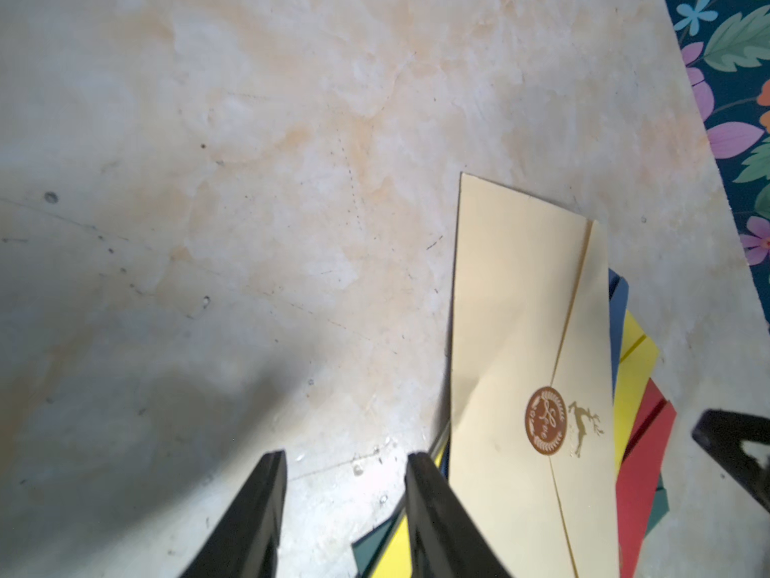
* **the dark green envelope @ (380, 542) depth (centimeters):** 14
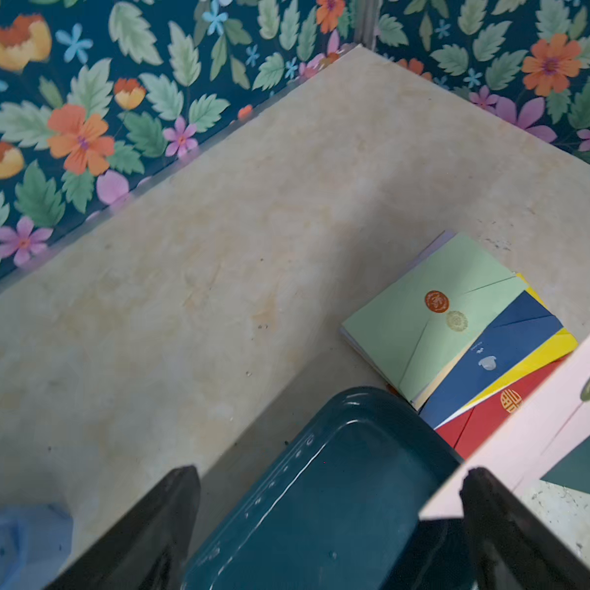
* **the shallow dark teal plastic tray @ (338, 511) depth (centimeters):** 31
